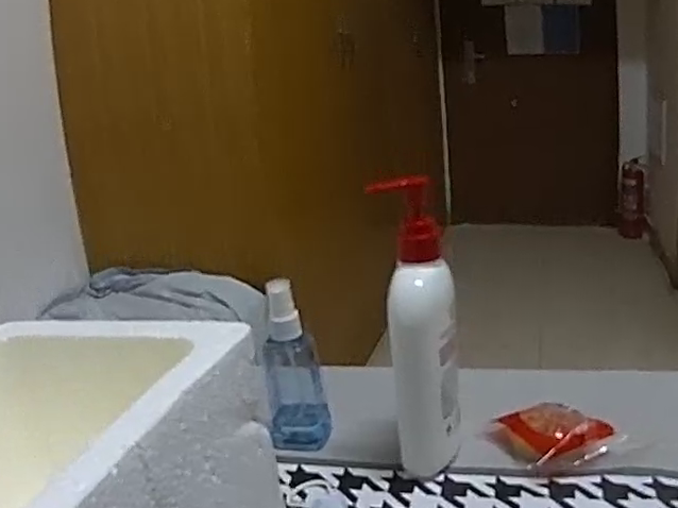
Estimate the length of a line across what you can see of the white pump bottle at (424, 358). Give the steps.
Real span ≈ 20.1 cm
Edges: (404, 177), (438, 474)
Apparent span = sqrt((438 - 404)^2 + (474 - 177)^2) = 299 px
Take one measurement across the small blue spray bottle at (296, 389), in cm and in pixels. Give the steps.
Real span ≈ 13.3 cm
Edges: (286, 279), (303, 452)
Apparent span = sqrt((303 - 286)^2 + (452 - 279)^2) = 174 px
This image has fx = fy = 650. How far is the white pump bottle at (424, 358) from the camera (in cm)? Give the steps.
Depth = focal length * real span / apparent span = 650 * 20.1 / 299 = 43.7 cm
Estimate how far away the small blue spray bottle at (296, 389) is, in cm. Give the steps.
Depth = focal length * real span / apparent span = 650 * 13.3 / 174 = 49.7 cm
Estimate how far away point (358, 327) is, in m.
2.220
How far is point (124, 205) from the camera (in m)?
1.571
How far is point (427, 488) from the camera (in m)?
0.439
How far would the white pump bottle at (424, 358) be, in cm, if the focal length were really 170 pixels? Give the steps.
Depth = focal length * real span / apparent span = 170 * 20.1 / 299 = 11.4 cm
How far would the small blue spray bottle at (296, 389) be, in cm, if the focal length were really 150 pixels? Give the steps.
Depth = focal length * real span / apparent span = 150 * 13.3 / 174 = 11.5 cm
